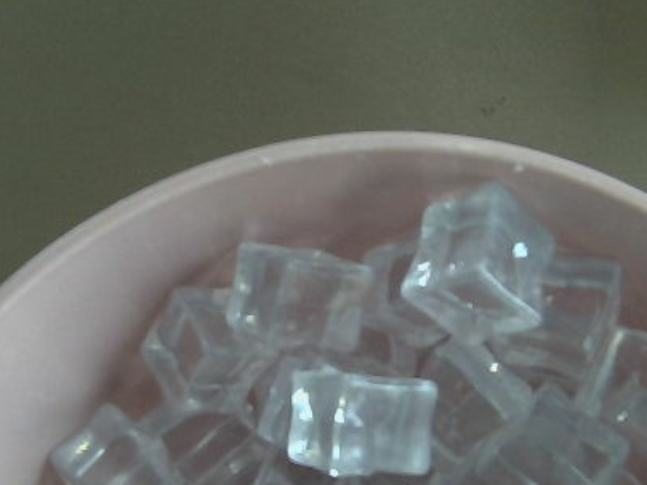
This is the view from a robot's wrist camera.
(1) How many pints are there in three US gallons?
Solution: There are 24 pints in three US gallons.
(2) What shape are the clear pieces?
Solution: They are roughly cube-shaped.
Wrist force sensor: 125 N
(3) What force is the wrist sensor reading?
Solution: The wrist sensor reads 125 N.
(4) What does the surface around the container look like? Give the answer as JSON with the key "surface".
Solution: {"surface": "plain, dull greenish-grey"}
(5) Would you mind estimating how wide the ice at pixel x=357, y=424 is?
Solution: 31 millimetres.
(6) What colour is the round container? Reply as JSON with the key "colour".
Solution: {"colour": "pink"}
